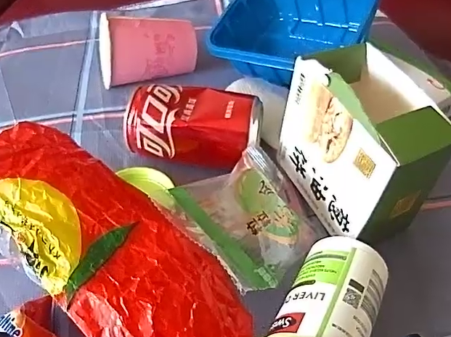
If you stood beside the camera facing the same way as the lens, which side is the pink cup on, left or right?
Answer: Left
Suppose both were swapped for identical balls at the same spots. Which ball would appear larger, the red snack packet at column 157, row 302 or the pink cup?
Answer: The red snack packet
